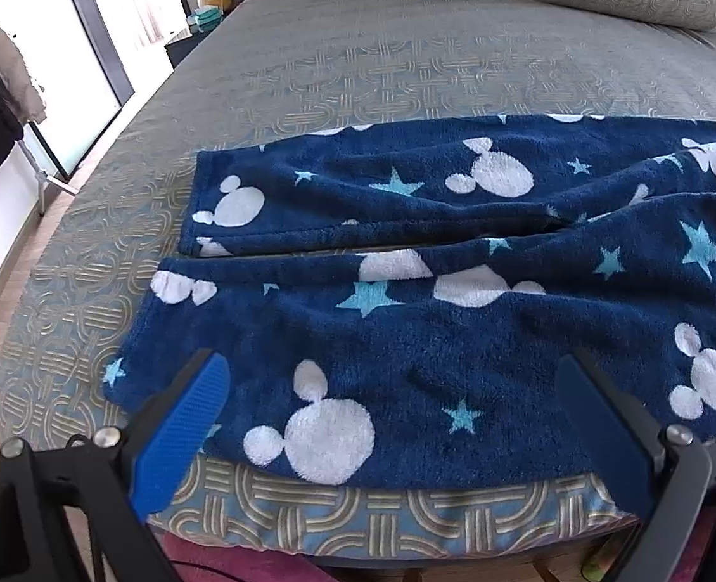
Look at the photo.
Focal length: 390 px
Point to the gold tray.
I don't see a gold tray.
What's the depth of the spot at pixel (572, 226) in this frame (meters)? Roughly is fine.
approximately 0.27 m
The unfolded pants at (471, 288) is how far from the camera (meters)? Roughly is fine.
approximately 0.28 m
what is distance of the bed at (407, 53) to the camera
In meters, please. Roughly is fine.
approximately 0.57 m
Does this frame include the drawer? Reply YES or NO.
NO
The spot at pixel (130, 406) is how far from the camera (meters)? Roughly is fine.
approximately 0.27 m
